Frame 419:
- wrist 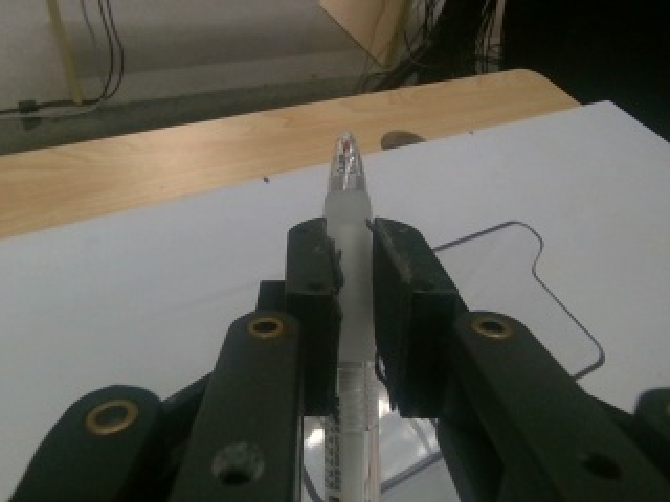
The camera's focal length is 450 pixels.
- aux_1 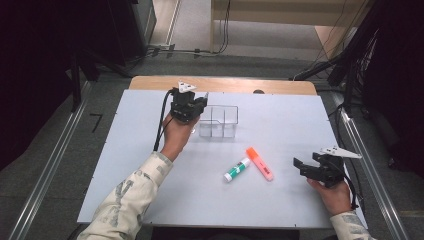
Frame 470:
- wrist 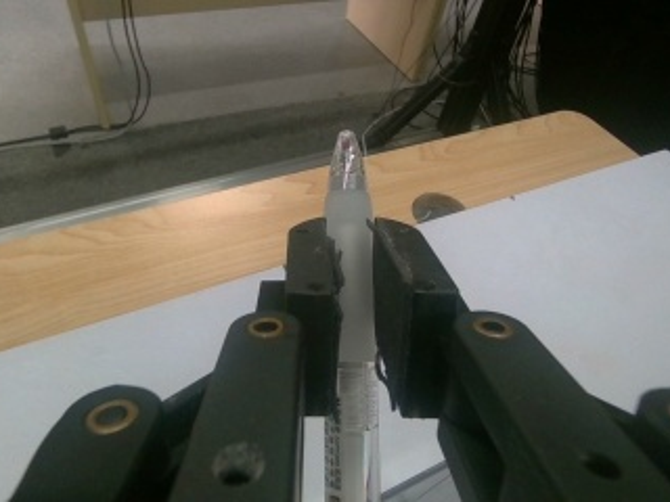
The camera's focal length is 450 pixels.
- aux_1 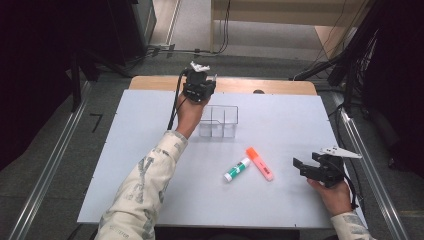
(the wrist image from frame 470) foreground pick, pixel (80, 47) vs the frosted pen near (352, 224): frosted pen near (352, 224)
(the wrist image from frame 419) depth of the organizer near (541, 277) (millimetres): 319
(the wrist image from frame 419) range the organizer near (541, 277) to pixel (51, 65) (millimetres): 1711
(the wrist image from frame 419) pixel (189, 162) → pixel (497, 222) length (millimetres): 240
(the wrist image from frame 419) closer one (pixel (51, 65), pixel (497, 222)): pixel (497, 222)
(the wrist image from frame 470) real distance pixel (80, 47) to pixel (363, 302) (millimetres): 1446
